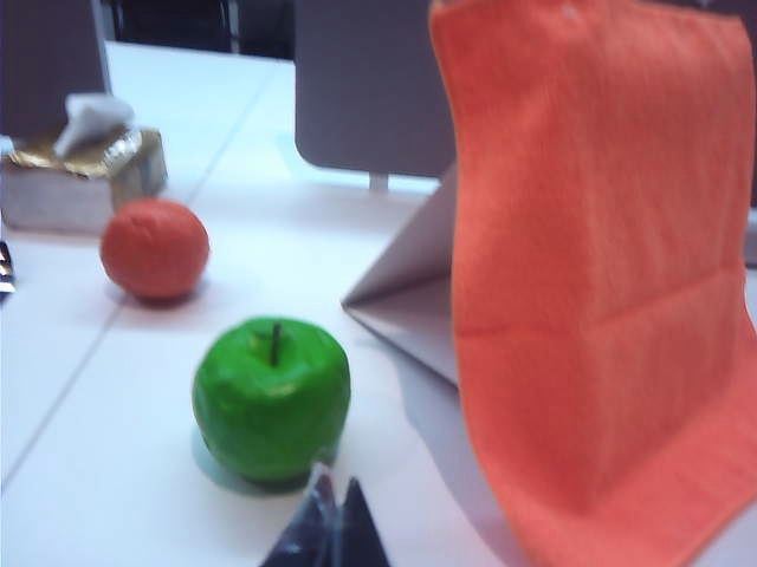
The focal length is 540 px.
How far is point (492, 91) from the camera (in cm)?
23.9
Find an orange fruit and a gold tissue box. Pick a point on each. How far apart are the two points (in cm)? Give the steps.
Orange fruit: pixel (154, 247), depth ~ 36.8 cm
Gold tissue box: pixel (72, 194), depth ~ 45.6 cm
Gap in the image plane ~ 11.9 cm
Depth gap = 45.6 - 36.8 = 8.8 cm
Distance = sqrt(gap in the image plane**2 + depth gap**2) = sqrt(11.9**2 + 8.8**2) = 14.8 cm
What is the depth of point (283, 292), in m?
0.437
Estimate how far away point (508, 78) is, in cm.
23.4
